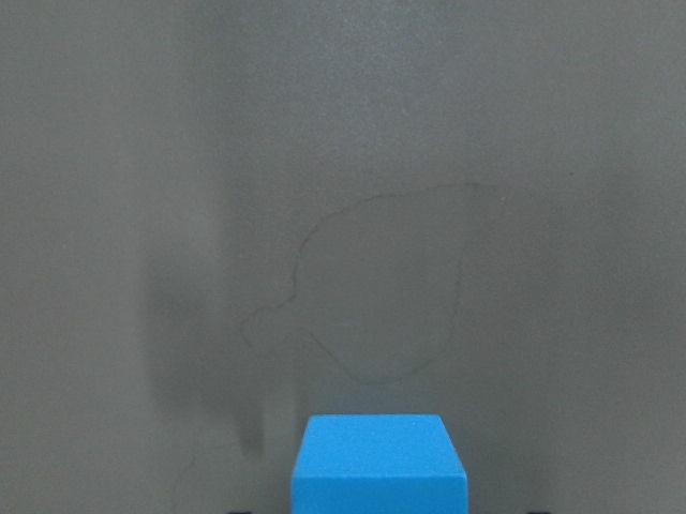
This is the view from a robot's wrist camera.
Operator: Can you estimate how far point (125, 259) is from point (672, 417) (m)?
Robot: Roughly 0.21 meters.
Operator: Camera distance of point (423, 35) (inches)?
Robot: Estimated at 7 inches.
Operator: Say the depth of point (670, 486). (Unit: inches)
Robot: About 7 inches from the camera.
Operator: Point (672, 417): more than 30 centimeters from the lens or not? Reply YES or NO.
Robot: NO.
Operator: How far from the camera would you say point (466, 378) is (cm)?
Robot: Close to 18 centimeters.
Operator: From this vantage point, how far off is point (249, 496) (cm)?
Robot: Around 19 centimeters.
